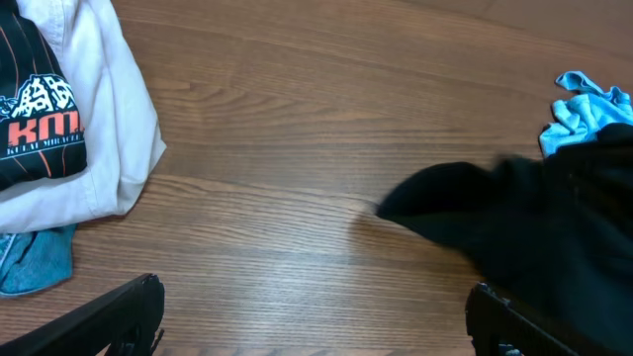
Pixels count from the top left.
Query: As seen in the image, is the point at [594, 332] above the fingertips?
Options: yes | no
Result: no
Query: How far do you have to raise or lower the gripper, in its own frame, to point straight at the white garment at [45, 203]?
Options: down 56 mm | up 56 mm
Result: down 56 mm
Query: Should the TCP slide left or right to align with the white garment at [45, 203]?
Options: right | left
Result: left
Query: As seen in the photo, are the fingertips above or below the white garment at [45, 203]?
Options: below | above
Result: below
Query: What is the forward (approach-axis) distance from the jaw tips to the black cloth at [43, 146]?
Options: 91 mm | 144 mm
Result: 144 mm
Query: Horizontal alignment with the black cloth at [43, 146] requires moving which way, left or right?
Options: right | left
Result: left
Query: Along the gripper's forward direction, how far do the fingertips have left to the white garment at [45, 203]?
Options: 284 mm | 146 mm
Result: 146 mm
